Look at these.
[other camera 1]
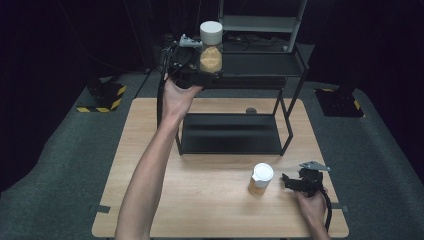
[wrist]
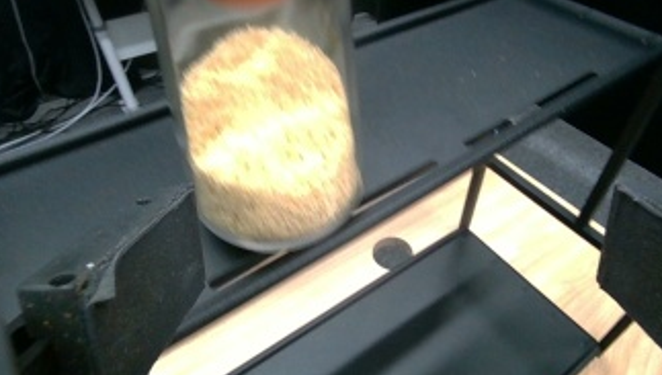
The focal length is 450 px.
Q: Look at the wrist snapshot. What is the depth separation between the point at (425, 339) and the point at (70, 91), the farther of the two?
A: 131.1 cm.
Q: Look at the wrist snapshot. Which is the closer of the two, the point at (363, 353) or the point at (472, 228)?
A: The point at (363, 353).
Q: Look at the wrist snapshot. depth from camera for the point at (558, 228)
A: 51.8 cm.
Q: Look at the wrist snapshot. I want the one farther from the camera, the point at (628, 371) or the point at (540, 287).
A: The point at (540, 287).
